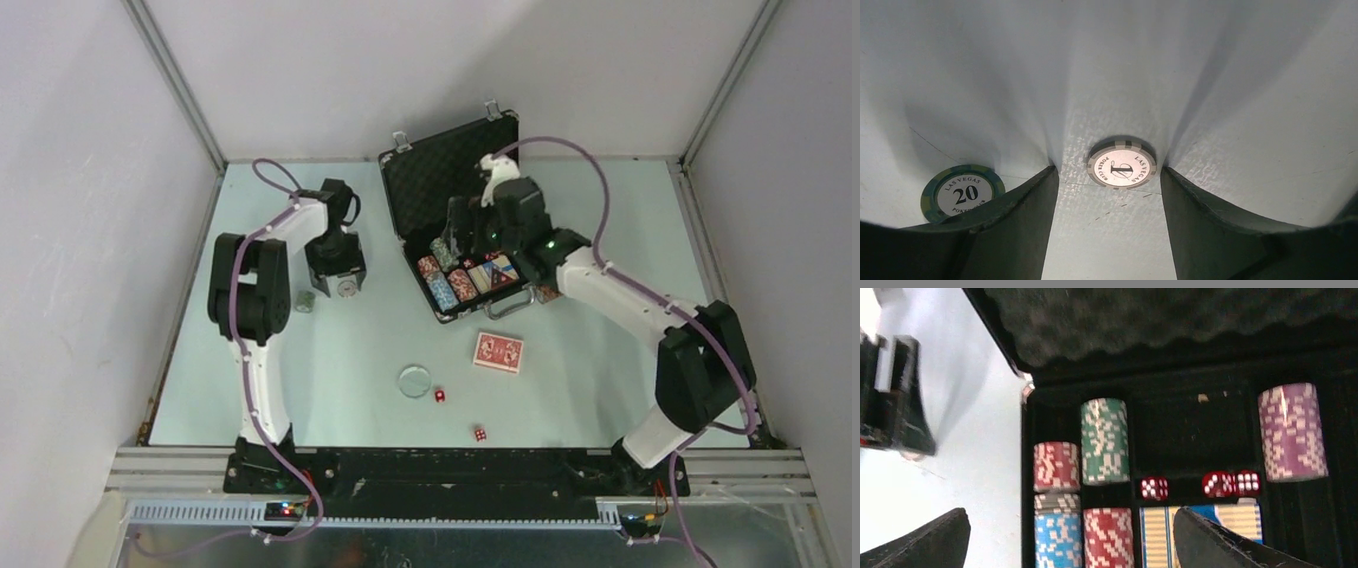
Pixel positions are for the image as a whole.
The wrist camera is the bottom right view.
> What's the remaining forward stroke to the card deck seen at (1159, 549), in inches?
2.0
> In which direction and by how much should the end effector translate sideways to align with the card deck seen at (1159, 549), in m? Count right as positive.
0.071
